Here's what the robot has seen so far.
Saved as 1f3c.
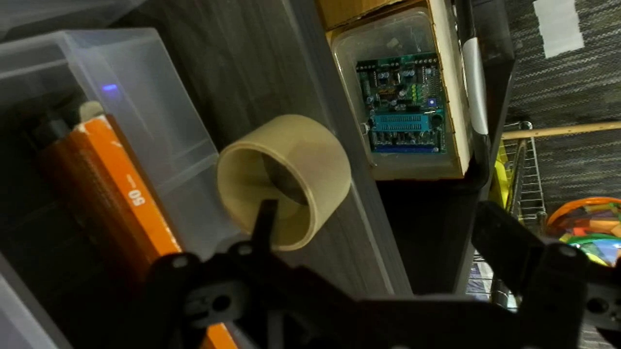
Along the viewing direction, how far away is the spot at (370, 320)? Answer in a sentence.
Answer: The distance from the camera to the spot at (370, 320) is 7.6 cm.
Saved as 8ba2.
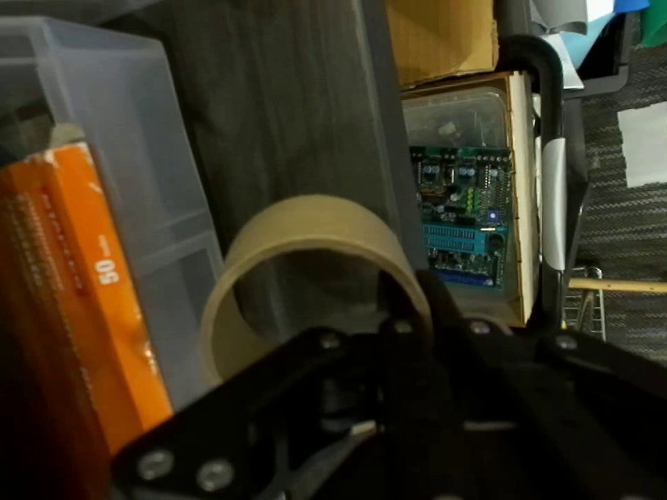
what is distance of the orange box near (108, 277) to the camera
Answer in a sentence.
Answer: Along the camera's viewing axis, the orange box near (108, 277) is 15.9 cm out.
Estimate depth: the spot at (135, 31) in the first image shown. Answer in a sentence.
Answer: The spot at (135, 31) in the first image shown is at a depth of 19.4 cm.
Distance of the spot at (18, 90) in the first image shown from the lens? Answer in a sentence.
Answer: The range from the camera to the spot at (18, 90) in the first image shown is 19.3 cm.
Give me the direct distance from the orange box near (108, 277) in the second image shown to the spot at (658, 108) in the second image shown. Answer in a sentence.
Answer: From the orange box near (108, 277) in the second image shown to the spot at (658, 108) in the second image shown it is 125.3 cm.
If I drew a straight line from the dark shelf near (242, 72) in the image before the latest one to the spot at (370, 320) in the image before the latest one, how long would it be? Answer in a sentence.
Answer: The direct distance between the dark shelf near (242, 72) in the image before the latest one and the spot at (370, 320) in the image before the latest one works out to 16.6 cm.
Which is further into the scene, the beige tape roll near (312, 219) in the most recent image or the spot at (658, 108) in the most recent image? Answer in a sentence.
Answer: Of the beige tape roll near (312, 219) in the most recent image and the spot at (658, 108) in the most recent image, the camera is farther from the spot at (658, 108) in the most recent image.
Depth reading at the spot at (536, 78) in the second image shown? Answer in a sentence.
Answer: The spot at (536, 78) in the second image shown has a depth from the camera of 40.4 cm.
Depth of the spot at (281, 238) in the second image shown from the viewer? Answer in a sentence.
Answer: From the lens, the spot at (281, 238) in the second image shown is about 14.6 cm away.
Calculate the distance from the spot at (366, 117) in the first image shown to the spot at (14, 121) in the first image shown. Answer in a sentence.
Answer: A string stretched from the spot at (366, 117) in the first image shown to the spot at (14, 121) in the first image shown would measure 38.3 cm.
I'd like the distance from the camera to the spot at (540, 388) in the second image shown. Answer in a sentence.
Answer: The spot at (540, 388) in the second image shown is at a depth of 9.8 cm.
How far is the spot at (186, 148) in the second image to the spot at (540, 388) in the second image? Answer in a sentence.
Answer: distance from the spot at (186, 148) in the second image to the spot at (540, 388) in the second image is roughly 16.9 cm
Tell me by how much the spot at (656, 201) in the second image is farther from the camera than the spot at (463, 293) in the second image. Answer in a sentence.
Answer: The additional distance from the camera to the spot at (656, 201) in the second image, beyond the spot at (463, 293) in the second image, is 67.5 cm.
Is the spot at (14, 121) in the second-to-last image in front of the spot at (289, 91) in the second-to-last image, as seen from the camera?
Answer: no
